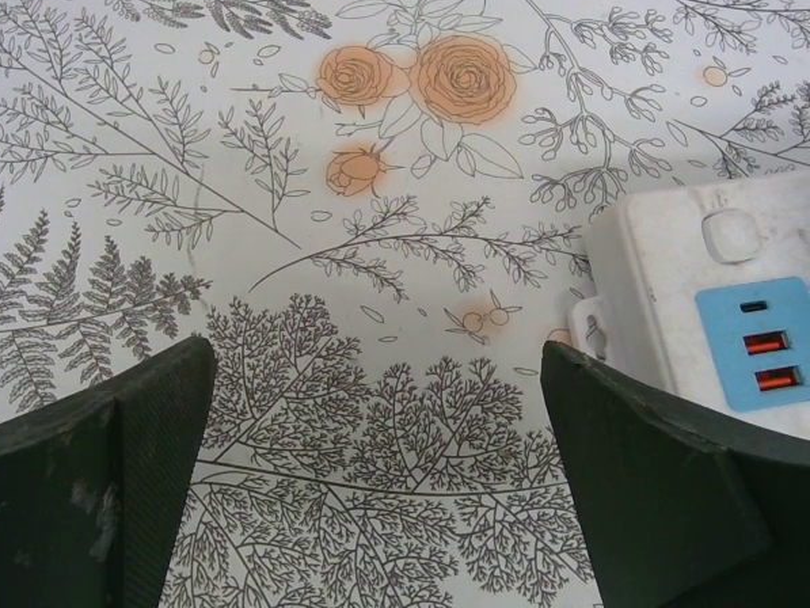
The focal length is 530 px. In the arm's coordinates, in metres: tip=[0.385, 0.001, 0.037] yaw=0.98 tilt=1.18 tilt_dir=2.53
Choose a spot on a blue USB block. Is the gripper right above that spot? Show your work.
Blue USB block: at (757, 322)
Spot straight below the gripper: (373, 364)
Gap right in the picture ~ 0.106 m
Gap up in the picture ~ 0.006 m
Picture right, in the arm's axes = (cos(yaw), sin(yaw)) = (cos(0.98), sin(0.98)) = (0.557, 0.830)
Picture up, in the arm's axes = (-sin(yaw), cos(yaw)) = (-0.830, 0.557)
Move = gap right * picture right + gap up * picture up = 0.106 * (0.557, 0.830) + 0.006 * (-0.830, 0.557) = (0.054, 0.091) m
Goal = tip + move = (0.385, 0.001) + (0.054, 0.091) = (0.439, 0.092) m
Length of the move = sqrt(0.054**2 + 0.091**2) = 0.106 m
Lined up (within 0.02 m)? 0.106 >= 0.02, so no
